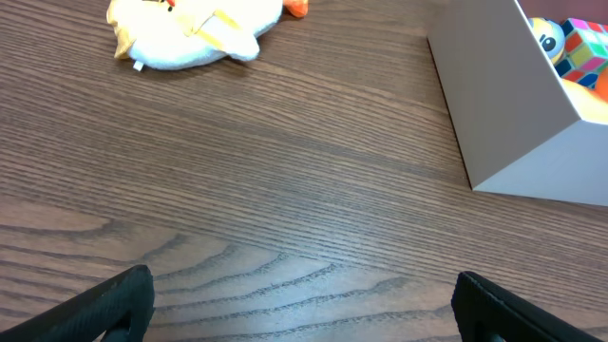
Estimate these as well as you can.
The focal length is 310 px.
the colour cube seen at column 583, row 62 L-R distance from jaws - 0.27 m right
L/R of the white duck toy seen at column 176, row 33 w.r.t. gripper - left
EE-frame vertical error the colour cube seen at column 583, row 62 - 0.04 m up
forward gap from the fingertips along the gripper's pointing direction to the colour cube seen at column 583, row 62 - 0.24 m
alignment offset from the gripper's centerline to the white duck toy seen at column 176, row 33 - 0.09 m left / 0.06 m up
